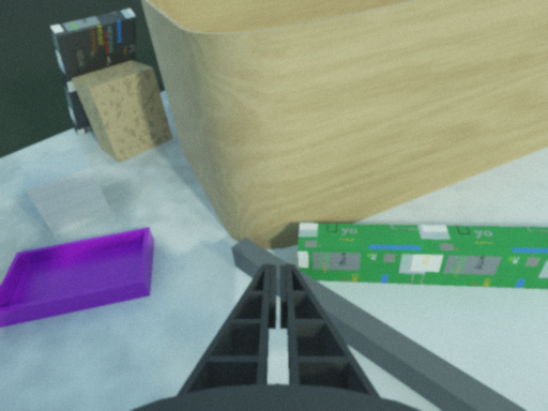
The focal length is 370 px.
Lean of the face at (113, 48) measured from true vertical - 35°
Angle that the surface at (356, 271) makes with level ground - 90°
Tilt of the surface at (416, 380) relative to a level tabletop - 90°
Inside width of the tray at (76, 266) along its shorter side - 36 millimetres
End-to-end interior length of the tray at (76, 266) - 66 millimetres
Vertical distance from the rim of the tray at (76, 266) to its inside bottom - 8 millimetres
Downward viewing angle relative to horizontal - 38°
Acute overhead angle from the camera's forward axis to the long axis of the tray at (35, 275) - 82°
